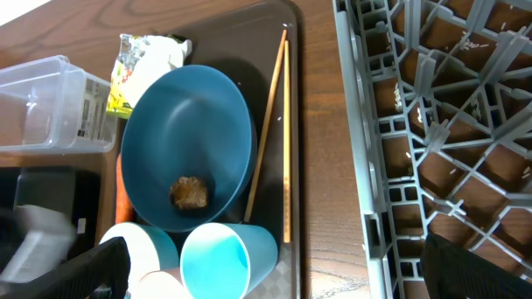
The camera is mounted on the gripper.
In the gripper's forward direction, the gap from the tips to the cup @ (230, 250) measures 17.4 centimetres.
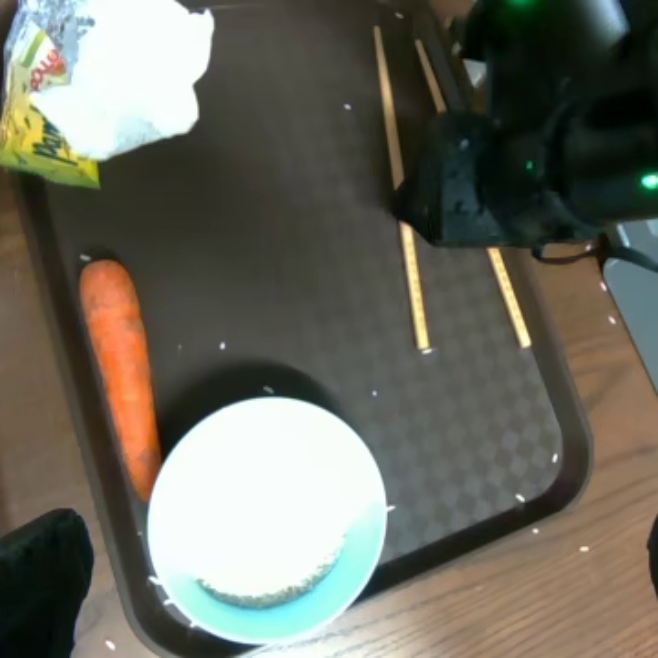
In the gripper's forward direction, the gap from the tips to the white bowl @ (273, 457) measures 19.4 centimetres.
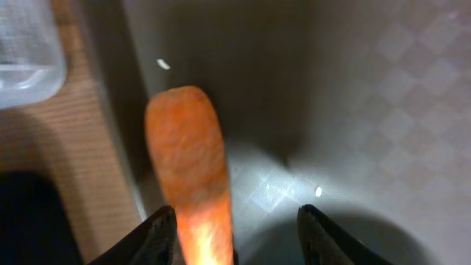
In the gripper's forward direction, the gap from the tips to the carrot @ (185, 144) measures 0.5 centimetres.
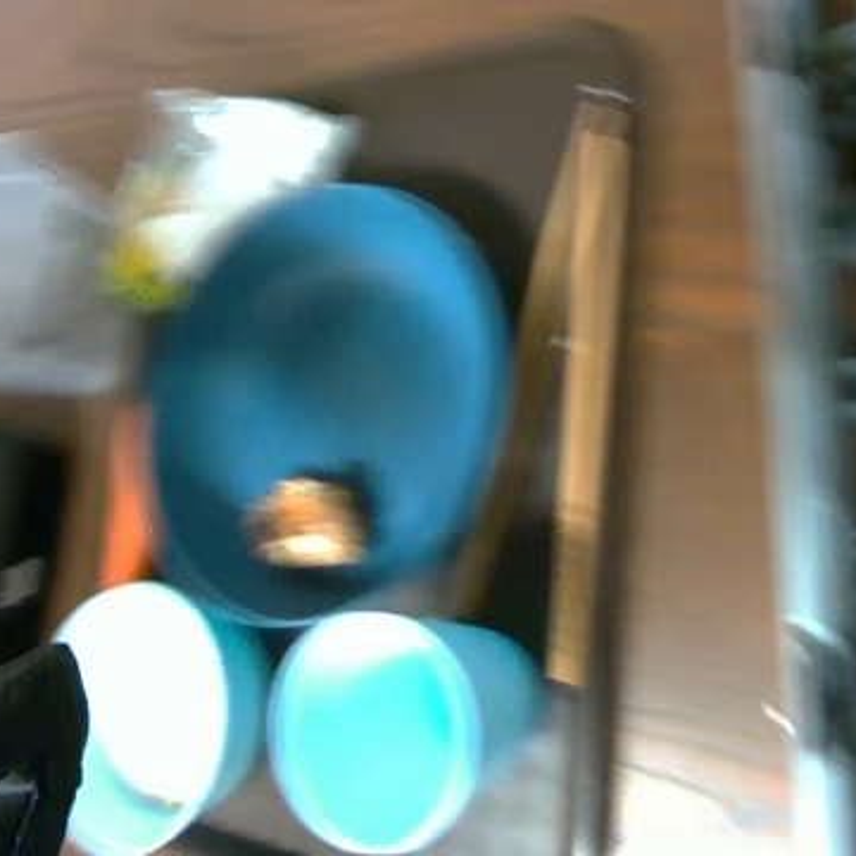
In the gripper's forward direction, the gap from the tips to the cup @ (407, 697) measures 16.3 centimetres.
